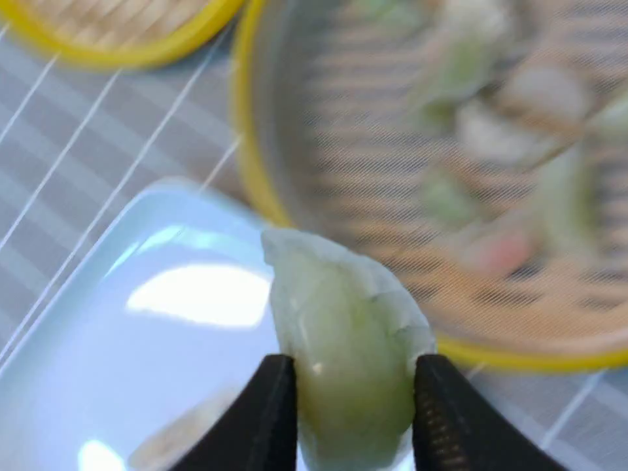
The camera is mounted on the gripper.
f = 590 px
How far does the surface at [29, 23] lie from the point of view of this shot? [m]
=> About 0.423 m.
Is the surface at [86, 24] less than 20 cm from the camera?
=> No.
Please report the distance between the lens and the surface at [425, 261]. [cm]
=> About 29.5 cm.
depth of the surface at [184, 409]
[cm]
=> About 35.4 cm.
